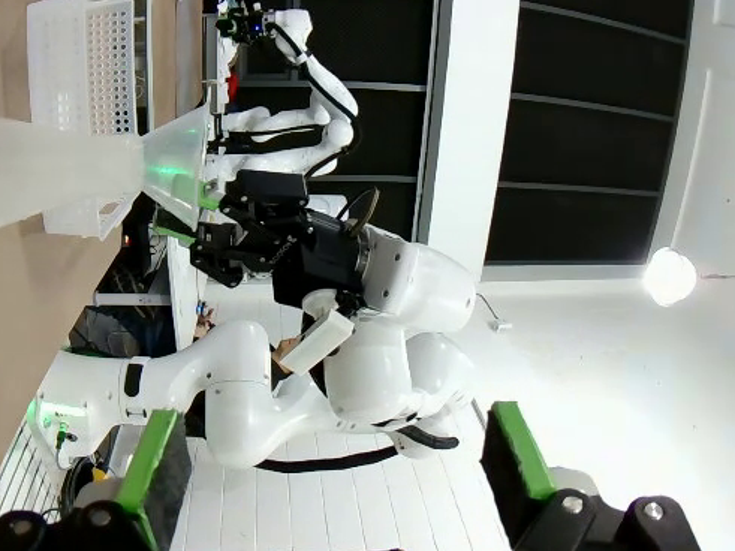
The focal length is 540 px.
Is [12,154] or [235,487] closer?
[12,154]

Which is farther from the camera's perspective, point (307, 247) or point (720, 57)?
point (720, 57)

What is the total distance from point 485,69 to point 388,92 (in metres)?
0.96

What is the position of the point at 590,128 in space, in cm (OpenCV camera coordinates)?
(220.2, -143.1, 488.0)

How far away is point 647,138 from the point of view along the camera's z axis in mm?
4999

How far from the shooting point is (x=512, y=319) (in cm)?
486.3

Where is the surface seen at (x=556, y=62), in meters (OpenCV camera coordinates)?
(1.756, -1.946, 4.519)

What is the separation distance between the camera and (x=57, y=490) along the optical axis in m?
0.80

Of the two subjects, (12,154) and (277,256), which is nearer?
(12,154)

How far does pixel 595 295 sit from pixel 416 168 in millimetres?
2272

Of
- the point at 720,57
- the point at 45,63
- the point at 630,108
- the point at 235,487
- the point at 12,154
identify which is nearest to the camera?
the point at 12,154

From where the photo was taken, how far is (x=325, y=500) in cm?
305.9

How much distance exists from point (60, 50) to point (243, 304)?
14.958ft

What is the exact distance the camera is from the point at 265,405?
819 millimetres

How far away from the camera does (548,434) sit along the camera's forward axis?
350.0cm

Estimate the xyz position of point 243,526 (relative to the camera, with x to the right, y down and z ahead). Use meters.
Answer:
(-0.691, 1.431, 2.800)

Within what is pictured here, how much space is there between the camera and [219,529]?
274.7 centimetres

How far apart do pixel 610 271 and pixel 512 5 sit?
121.58 inches

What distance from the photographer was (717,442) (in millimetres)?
3318

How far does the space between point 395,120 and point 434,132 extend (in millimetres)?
434

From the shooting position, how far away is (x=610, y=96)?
4.74m

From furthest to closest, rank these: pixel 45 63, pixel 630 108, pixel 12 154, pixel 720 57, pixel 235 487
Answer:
pixel 630 108 > pixel 720 57 > pixel 235 487 > pixel 45 63 > pixel 12 154

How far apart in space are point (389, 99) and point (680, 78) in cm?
306.6
